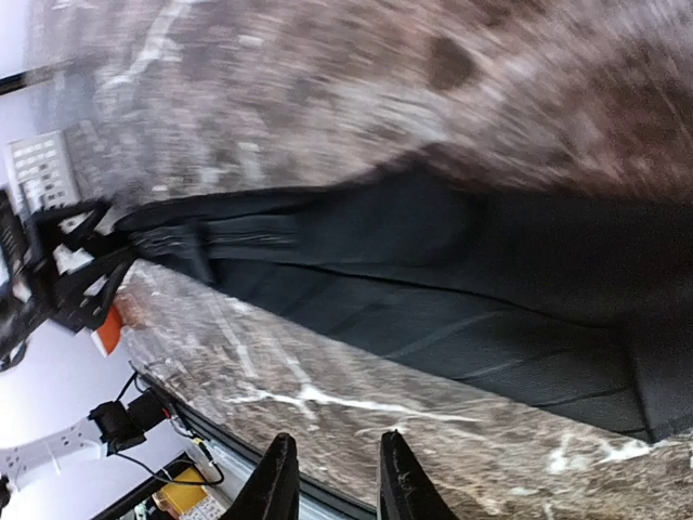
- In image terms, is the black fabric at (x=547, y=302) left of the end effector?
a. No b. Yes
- a.
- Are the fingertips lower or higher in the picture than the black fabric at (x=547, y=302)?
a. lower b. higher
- a.
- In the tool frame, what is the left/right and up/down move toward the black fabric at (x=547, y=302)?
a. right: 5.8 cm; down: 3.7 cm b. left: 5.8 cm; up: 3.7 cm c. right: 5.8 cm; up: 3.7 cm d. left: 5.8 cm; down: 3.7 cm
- c.
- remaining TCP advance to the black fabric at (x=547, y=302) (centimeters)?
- 1.6 cm
